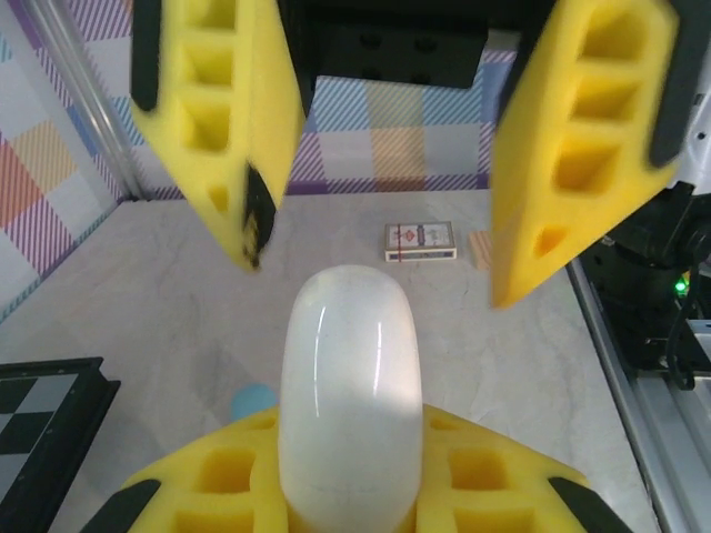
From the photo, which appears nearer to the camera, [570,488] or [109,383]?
[570,488]

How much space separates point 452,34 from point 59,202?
0.756 metres

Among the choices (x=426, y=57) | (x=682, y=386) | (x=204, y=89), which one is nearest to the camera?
(x=204, y=89)

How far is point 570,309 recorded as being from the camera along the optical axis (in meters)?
0.460

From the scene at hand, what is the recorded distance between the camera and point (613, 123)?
78 mm

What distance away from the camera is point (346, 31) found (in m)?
0.125

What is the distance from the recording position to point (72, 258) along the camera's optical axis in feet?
2.179

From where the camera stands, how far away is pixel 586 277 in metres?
0.485

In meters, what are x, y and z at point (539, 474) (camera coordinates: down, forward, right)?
(0.029, 0.061, 0.027)

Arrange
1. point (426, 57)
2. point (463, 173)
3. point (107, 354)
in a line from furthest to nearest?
point (463, 173)
point (107, 354)
point (426, 57)

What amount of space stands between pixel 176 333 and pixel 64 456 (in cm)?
16.4

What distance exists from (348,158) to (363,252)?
9.54 inches

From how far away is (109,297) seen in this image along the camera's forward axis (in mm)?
576

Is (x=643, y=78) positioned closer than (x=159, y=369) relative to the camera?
Yes

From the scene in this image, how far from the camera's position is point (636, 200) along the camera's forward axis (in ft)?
0.258

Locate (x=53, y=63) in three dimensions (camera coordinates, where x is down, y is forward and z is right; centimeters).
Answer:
(-32.4, 68.4, -46.8)

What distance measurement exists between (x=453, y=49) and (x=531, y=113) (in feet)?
0.167

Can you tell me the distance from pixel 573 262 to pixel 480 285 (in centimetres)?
11.4

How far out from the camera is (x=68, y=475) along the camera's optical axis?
0.376 meters

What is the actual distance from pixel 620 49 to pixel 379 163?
2.245ft

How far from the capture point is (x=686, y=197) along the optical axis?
33.7cm

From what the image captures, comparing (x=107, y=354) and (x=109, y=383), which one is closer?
(x=109, y=383)

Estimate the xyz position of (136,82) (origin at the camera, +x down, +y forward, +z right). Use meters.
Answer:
(-0.037, 0.086, -0.042)
